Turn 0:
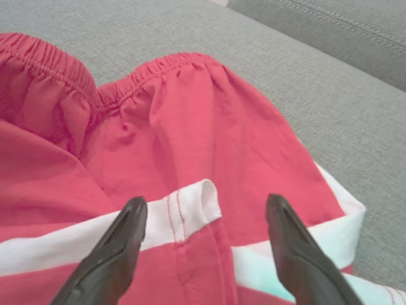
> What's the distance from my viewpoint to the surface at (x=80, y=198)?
~14.9 cm.
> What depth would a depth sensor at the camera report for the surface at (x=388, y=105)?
~23.0 cm.
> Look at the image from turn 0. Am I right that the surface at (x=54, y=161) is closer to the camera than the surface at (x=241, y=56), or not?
Yes.
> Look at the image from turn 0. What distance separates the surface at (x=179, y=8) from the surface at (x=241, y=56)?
~11.3 cm.
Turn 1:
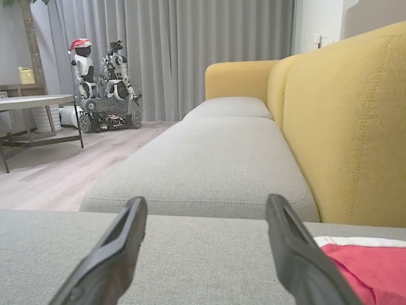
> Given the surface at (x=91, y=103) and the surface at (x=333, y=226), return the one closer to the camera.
The surface at (x=333, y=226).
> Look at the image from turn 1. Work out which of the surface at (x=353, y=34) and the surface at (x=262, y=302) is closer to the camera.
The surface at (x=262, y=302).
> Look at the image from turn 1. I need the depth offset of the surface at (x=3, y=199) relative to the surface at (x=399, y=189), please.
~103.8 cm.
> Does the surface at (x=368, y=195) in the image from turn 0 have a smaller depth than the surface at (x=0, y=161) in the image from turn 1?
Yes.
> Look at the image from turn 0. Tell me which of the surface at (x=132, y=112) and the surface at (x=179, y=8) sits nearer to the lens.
The surface at (x=132, y=112).
